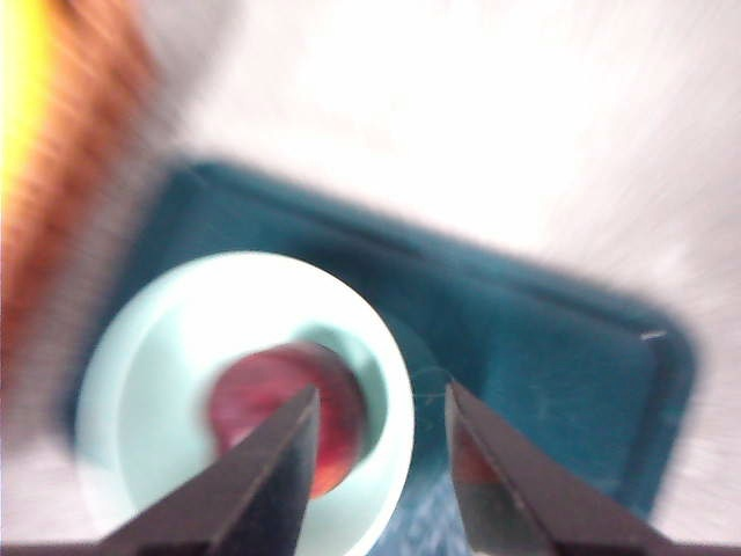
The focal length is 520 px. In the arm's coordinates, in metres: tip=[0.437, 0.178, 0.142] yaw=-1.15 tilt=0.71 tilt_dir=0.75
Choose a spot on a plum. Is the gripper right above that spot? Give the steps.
Plum: at (262, 385)
Where the gripper would land: (424, 411)
Gap right in the picture ≈ -0.060 m
Gap up in the picture ≈ 0.008 m
Picture right, in the arm's axes = (cos(yaw), sin(yaw)) = (cos(-1.15), sin(-1.15)) = (0.408, -0.913)
Picture up, in the arm's axes = (-sin(yaw), cos(yaw)) = (0.913, 0.408)
Move = gap right × picture right + gap up × picture up = -0.060 × (0.408, -0.913) + 0.008 × (0.913, 0.408) = (-0.017, 0.058) m
New position = tip + move = (0.437, 0.178) + (-0.017, 0.058) = (0.420, 0.236) m
Distance to move = √((-0.017)² + 0.058²) = 0.060 m
Lined up (within 0.02 m)? 0.060 ≥ 0.02, so no
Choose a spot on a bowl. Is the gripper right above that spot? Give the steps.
Bowl: at (151, 404)
Where the gripper would land: (424, 411)
Gap right in the picture ≈ -0.118 m
Gap up in the picture ≈ 0.003 m
Picture right, in the arm's axes = (cos(yaw), sin(yaw)) = (cos(-1.15), sin(-1.15)) = (0.408, -0.913)
Picture up, in the arm's axes = (-sin(yaw), cos(yaw)) = (0.913, 0.408)
Move = gap right × picture right + gap up × picture up = -0.118 × (0.408, -0.913) + 0.003 × (0.913, 0.408) = (-0.045, 0.109) m
New position = tip + move = (0.437, 0.178) + (-0.045, 0.109) = (0.392, 0.287) m
Distance to move = √((-0.045)² + 0.109²) = 0.118 m
Lined up (within 0.02 m)? 0.118 ≥ 0.02, so no
